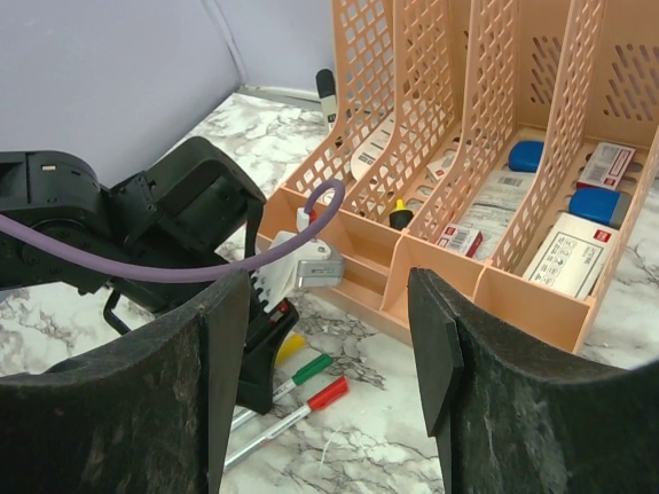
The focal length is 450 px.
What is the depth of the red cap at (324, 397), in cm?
40.8
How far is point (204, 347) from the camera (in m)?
0.099
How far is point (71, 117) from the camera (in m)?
0.670
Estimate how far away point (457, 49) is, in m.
0.535
